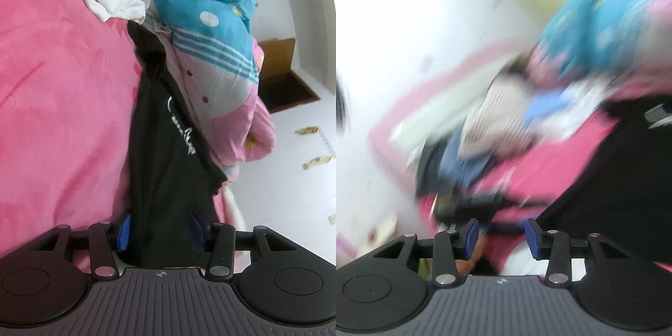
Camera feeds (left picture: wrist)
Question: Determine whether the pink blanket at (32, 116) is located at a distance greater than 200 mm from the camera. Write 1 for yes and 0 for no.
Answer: 0

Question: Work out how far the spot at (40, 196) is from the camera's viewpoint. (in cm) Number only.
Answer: 8.5

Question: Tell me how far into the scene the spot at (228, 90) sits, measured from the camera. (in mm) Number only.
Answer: 496

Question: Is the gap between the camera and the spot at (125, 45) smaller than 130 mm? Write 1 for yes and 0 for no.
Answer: 0

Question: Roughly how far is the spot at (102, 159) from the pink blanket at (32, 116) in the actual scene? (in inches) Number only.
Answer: 2.7

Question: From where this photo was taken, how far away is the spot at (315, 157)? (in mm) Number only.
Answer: 1471

